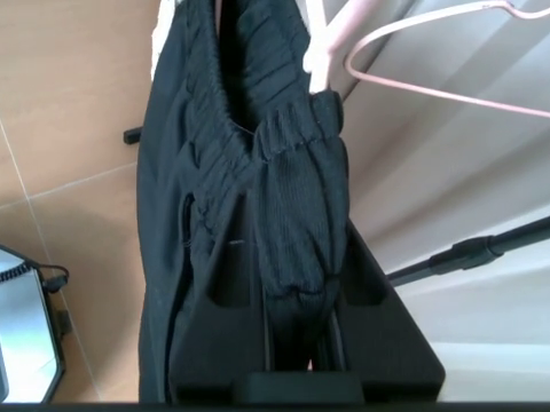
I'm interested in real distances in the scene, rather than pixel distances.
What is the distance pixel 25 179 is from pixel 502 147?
121.2 centimetres

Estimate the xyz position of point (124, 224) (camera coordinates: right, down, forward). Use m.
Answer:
(-0.459, 0.058, 1.097)

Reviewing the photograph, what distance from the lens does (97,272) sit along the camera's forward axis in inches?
40.78

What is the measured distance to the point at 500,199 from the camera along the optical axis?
68.9cm

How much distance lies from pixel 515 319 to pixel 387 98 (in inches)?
21.40

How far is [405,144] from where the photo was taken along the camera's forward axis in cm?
82.9

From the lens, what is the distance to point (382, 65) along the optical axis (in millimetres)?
775

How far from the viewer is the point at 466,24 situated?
1.941ft

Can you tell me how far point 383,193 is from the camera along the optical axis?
38.45 inches

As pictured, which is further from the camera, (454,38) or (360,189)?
(360,189)

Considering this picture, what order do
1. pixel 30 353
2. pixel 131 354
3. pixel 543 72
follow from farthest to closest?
pixel 131 354 > pixel 30 353 > pixel 543 72

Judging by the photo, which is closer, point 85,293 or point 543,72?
point 543,72

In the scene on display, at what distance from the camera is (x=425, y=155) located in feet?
2.592

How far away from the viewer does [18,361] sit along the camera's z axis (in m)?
0.713

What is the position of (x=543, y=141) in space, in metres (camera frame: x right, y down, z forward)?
(0.407, -0.098, 0.575)

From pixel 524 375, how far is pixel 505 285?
261 millimetres

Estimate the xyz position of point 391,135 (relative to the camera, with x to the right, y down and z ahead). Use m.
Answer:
(0.263, -0.160, 0.850)

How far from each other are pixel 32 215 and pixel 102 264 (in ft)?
0.832

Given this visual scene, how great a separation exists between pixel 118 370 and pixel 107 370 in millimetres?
30

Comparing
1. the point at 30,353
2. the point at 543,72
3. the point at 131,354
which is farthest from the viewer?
the point at 131,354

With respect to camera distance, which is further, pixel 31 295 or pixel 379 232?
pixel 379 232

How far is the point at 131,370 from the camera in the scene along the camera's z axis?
0.982 m

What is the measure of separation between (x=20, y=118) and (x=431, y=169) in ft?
3.943
